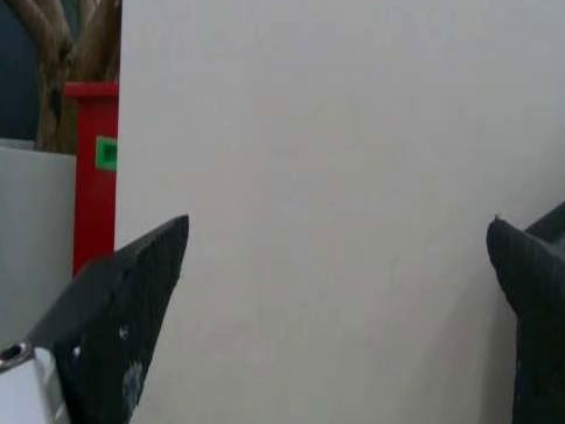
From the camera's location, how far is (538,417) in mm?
332

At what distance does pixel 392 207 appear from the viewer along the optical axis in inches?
16.16

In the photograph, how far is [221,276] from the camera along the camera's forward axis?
0.452 metres

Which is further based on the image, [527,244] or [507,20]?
[507,20]

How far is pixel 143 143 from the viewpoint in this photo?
46.3cm

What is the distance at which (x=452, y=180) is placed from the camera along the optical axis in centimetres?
39.8

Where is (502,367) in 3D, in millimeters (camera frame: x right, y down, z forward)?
(242, 128, 394)

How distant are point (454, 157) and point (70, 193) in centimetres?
78.9

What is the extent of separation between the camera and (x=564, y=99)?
376mm

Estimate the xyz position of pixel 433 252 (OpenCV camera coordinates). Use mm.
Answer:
(167, 34, 404)

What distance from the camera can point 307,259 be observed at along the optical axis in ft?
1.414

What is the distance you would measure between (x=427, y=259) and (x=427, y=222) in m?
0.031

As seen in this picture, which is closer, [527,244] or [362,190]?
[527,244]

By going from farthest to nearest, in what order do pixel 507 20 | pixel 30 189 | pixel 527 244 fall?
pixel 30 189
pixel 507 20
pixel 527 244

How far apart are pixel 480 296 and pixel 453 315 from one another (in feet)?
0.108

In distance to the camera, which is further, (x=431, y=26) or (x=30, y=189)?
(x=30, y=189)

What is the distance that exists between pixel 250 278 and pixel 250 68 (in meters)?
0.180

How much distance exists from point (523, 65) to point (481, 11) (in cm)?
6.2

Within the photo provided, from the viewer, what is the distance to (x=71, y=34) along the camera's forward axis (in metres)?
0.997

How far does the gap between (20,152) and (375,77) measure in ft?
2.475

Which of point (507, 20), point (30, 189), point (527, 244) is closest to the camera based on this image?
point (527, 244)

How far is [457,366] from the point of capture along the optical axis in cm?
40.4

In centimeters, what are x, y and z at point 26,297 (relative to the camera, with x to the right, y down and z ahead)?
(-54.8, 13.8, 83.5)
